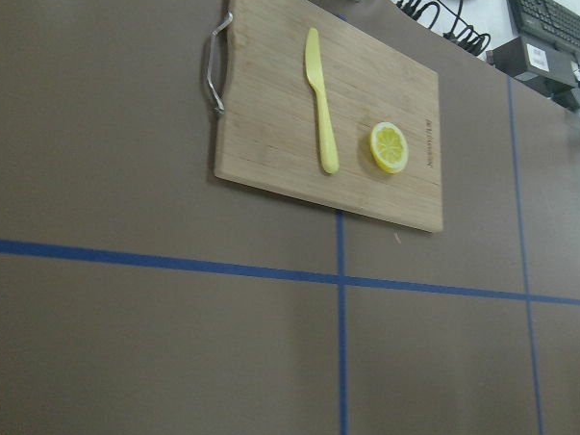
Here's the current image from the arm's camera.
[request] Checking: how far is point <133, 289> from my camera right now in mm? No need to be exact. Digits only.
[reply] 381
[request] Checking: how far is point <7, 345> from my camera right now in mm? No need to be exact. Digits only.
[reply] 325
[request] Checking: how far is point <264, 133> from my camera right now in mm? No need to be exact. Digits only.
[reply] 469
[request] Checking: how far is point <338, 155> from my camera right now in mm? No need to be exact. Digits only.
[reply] 522
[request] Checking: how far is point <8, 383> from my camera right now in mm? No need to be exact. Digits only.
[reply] 321
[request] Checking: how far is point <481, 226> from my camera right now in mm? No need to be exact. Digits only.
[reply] 682
